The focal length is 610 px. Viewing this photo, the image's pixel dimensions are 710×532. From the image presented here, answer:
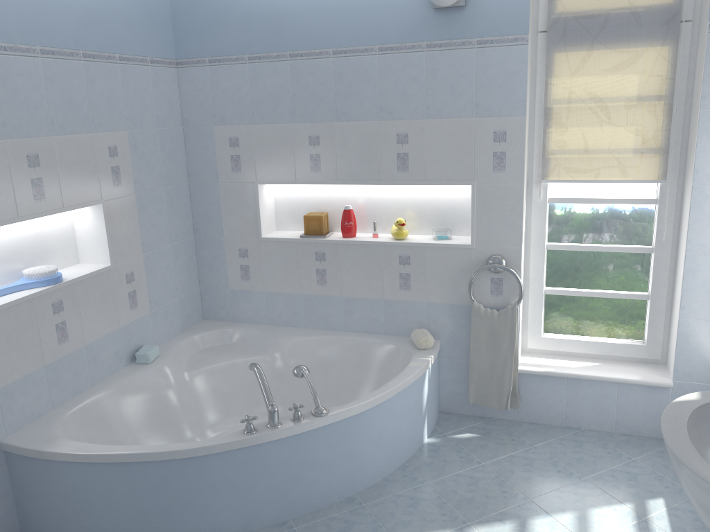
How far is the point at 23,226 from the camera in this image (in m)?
2.85

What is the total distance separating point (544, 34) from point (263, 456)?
7.96 feet

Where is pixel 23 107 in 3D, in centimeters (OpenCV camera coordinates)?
(-140, -67, 259)

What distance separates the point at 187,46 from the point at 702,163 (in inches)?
109

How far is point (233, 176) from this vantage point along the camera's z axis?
3645 mm

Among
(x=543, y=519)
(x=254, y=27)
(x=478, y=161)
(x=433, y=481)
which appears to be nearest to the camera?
(x=543, y=519)

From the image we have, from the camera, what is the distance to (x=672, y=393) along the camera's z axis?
10.3 ft

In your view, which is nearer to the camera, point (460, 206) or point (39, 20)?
point (39, 20)

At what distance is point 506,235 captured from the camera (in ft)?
10.5

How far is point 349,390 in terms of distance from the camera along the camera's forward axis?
3535mm

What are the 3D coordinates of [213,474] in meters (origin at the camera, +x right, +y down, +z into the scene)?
(-0.58, 0.86, 2.52)

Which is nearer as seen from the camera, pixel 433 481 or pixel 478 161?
pixel 433 481

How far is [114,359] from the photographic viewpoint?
10.5 ft

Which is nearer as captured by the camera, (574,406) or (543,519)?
(543,519)

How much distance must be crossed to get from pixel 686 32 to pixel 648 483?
6.95 feet

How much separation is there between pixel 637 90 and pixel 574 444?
181 centimetres

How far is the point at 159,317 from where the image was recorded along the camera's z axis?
3538 millimetres

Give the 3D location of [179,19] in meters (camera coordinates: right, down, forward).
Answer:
(-1.00, -1.41, 3.51)

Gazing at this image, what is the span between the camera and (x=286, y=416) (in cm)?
268

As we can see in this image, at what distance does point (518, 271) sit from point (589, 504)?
117cm

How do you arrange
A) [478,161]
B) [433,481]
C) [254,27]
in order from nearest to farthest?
[433,481] < [478,161] < [254,27]

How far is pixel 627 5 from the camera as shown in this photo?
9.61 feet

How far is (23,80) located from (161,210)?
3.51ft
